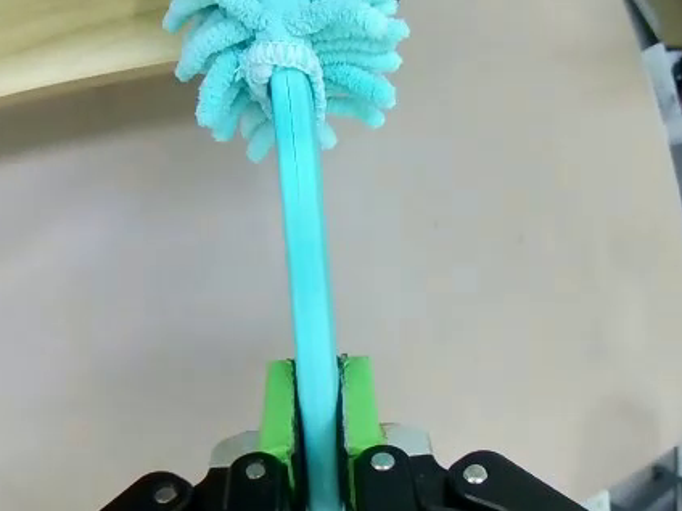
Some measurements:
the camera and the spot at pixel (44, 187) less than 90 cm apart?
yes

Which sits in front relative to the camera, the spot at pixel (480, 433) or the spot at pixel (636, 74)?
spot at pixel (480, 433)

How far does the spot at pixel (44, 187) sit from the spot at pixel (480, 433)? (Unit: centimetres) Just the number.
39.8

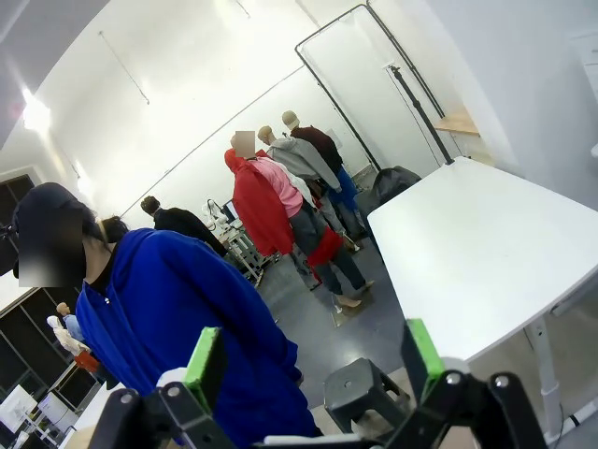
the camera and the white side table at (476, 242) less than 40 cm apart?
no

Which sits in front relative to the camera, the spot at pixel (48, 14) or the spot at pixel (253, 63)?
spot at pixel (48, 14)

How far does the spot at pixel (324, 15) sit from the white side table at (476, 242)? (Unit: centimetres) Just the number.
405.3

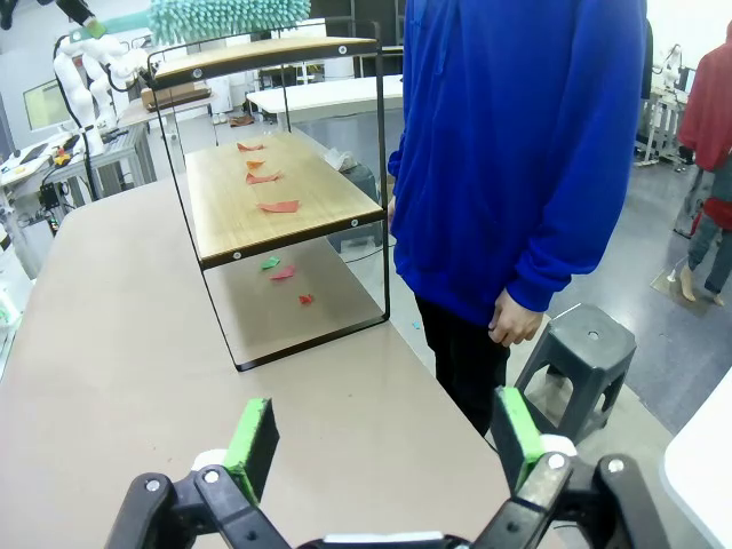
the camera and the grey stool at (582, 343) less than 200 cm apart?
yes

Which sits in front relative to the camera, the spot at pixel (79, 183) or the spot at pixel (448, 477)?
spot at pixel (448, 477)

How far does the blue hoodie at (515, 148) sit from the grey stool at (582, 343)? (Unit: centimetres) Just the number.
81.5

